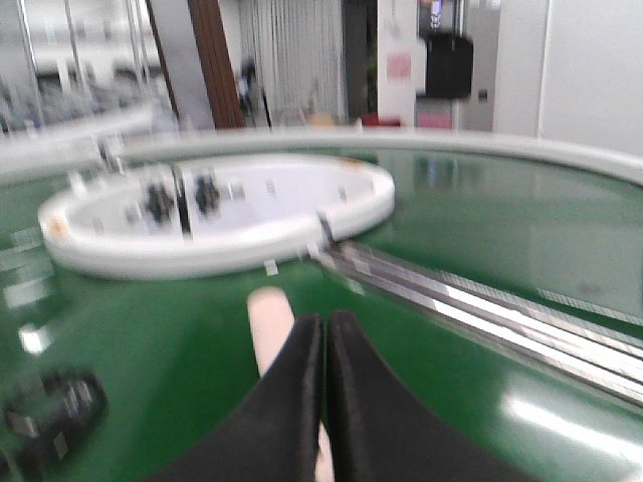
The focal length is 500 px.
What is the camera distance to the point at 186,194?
3.786 feet

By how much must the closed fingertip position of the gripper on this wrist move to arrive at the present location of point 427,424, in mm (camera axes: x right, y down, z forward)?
(15, -1, -48)

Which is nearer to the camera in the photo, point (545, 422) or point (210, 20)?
point (545, 422)

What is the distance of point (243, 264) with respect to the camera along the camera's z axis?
0.679 metres

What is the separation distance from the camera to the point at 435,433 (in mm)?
69

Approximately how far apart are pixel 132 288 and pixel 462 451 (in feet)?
2.091

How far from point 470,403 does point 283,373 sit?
354 millimetres

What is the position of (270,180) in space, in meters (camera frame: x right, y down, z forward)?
(-0.124, -0.108, 1.210)

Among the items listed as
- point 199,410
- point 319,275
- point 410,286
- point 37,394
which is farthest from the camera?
point 319,275

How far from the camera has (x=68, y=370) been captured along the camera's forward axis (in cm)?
47.7

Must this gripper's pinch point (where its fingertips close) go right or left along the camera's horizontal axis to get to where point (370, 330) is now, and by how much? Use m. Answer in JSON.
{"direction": "right", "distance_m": 0.050}

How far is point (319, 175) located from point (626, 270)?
68.3 centimetres

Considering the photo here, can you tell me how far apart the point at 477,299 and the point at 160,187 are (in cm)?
77.1

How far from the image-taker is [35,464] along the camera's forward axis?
35.9 centimetres

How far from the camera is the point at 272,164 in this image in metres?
1.211

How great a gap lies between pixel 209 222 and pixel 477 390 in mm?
889

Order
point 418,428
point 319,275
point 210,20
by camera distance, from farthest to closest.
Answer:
point 210,20, point 319,275, point 418,428

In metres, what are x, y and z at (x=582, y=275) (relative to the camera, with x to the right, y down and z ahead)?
(0.319, 0.063, 0.615)

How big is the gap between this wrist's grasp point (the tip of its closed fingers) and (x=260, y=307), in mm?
339

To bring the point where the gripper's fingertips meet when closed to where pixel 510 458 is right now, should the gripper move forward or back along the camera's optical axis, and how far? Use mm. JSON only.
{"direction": "forward", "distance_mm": 222}

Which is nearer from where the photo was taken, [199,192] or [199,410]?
[199,410]

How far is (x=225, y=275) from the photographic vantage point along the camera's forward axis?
2.184 ft

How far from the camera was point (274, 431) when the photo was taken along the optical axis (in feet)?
0.230

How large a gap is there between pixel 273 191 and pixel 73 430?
0.866 metres

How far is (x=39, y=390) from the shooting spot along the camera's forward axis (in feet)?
1.475

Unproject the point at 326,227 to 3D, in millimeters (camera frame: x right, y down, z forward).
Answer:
(6, 4, 742)

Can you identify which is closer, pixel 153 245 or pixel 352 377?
pixel 352 377
